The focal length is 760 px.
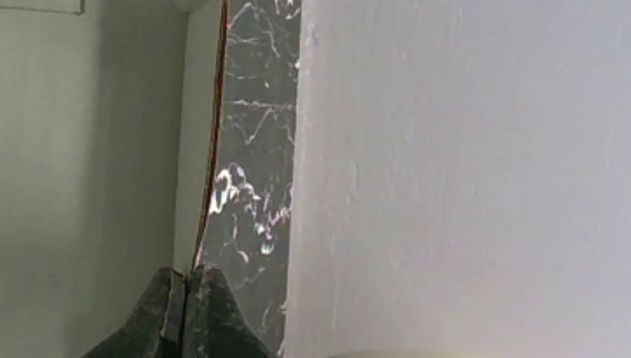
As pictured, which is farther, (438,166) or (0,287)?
(438,166)

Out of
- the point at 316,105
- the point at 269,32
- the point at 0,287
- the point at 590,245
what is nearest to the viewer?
the point at 0,287

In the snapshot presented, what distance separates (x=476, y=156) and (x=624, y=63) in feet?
0.396

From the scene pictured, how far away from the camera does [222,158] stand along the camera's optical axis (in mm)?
434

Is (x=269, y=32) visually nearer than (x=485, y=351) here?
Yes

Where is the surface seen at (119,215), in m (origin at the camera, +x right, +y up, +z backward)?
(-0.042, -0.008, -0.157)

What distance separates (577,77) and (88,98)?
486 millimetres

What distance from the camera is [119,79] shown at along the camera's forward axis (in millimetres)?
157

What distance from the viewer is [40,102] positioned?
15.5cm

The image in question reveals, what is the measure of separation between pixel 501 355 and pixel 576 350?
0.054 meters

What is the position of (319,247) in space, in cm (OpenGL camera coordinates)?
(0.1, -5.7, -63.2)

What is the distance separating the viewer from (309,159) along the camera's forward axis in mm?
627

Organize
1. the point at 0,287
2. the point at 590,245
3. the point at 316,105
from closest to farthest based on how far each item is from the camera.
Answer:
the point at 0,287, the point at 590,245, the point at 316,105

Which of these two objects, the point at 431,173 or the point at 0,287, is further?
the point at 431,173

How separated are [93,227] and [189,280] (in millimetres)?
35

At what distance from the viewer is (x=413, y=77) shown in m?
0.605

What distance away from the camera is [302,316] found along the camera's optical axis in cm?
63.9

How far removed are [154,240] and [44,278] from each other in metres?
0.025

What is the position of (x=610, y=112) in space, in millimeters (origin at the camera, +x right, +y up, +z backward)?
(211, 47, -574)

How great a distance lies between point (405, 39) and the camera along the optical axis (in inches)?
23.78

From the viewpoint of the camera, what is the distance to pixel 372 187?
0.618 m

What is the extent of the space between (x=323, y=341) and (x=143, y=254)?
498 millimetres

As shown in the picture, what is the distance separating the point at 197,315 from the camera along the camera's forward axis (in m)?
0.110
